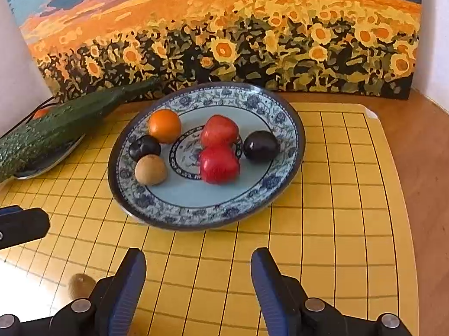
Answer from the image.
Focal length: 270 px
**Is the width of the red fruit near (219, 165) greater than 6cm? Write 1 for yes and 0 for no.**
0

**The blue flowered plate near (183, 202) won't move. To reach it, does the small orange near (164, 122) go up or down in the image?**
down

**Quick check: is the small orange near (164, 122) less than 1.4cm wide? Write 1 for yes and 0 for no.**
0

